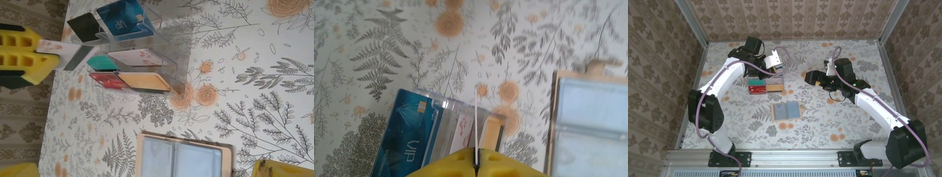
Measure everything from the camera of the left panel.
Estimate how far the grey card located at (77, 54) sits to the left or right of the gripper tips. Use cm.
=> Roughly 6.9 centimeters to the left for the grey card located at (77, 54).
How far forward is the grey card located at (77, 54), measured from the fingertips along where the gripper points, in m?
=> About 0.153 meters.
